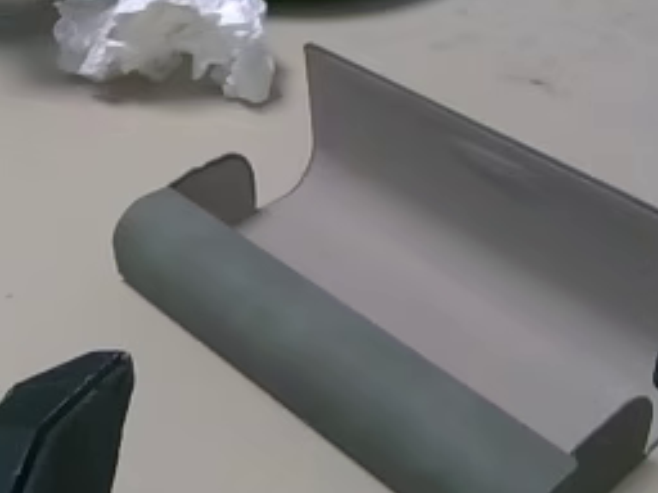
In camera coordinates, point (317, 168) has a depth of 35 centimetres.
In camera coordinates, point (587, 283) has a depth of 29 centimetres.
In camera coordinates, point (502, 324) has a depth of 30 centimetres.
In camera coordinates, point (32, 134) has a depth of 37 centimetres.
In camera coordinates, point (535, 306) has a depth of 30 centimetres.
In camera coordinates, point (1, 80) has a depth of 40 centimetres.
